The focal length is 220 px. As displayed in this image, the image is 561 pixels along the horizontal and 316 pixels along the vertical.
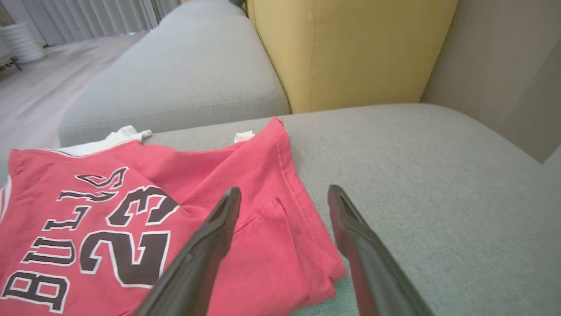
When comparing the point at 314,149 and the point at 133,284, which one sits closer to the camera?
the point at 133,284

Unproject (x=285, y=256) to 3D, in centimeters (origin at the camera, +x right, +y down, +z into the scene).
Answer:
(0.4, 6.0, 16.0)

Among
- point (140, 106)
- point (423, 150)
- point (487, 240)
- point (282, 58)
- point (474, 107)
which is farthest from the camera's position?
point (282, 58)

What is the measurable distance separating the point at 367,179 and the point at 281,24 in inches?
18.81

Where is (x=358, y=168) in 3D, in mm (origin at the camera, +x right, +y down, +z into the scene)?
(90, -8, 252)

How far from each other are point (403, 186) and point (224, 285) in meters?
0.20

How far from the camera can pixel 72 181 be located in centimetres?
22.8

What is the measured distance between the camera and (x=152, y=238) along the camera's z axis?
0.563 feet

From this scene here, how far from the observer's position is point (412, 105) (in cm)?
39.7

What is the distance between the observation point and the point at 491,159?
267 mm

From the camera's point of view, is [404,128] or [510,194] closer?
[510,194]

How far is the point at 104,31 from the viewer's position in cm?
274.8

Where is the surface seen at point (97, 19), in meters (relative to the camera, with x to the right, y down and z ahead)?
(-2.368, -2.016, 2.650)

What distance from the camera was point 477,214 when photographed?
0.20 metres

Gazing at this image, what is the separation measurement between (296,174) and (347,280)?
0.12 metres

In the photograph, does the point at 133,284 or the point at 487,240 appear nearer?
the point at 133,284

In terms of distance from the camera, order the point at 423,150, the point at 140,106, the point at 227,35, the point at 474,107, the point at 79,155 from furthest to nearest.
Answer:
the point at 227,35, the point at 140,106, the point at 474,107, the point at 79,155, the point at 423,150

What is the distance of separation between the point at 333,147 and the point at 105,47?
3221 millimetres

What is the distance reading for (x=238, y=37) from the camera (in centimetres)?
81.6

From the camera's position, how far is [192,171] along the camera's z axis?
0.23 m

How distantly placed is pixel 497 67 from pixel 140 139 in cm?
60.0

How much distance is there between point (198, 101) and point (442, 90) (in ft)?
1.76

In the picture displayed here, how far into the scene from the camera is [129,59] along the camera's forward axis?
667mm
